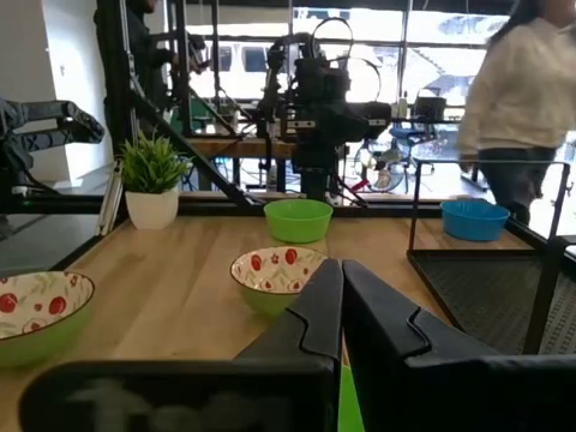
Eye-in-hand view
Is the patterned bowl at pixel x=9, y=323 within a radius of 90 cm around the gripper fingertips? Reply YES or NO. YES
